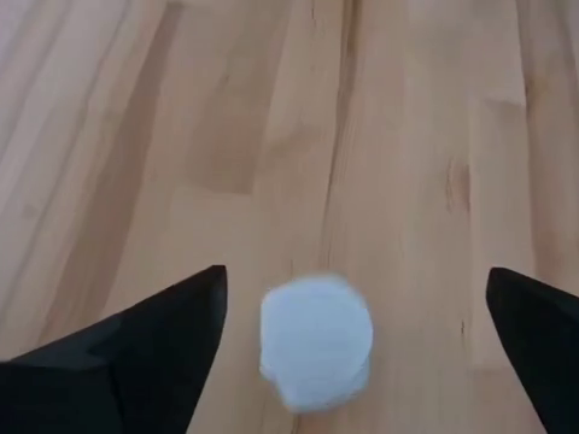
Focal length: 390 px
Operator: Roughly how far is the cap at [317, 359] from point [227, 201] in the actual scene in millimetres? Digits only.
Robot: 135
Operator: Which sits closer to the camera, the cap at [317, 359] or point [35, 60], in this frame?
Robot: cap at [317, 359]
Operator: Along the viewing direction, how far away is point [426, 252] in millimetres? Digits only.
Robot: 230
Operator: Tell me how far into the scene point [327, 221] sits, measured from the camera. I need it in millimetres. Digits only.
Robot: 238
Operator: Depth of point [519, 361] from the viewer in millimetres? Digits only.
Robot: 88
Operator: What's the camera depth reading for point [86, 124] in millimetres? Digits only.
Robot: 264
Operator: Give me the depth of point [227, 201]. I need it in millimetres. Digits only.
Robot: 243
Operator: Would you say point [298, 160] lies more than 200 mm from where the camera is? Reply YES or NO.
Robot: YES
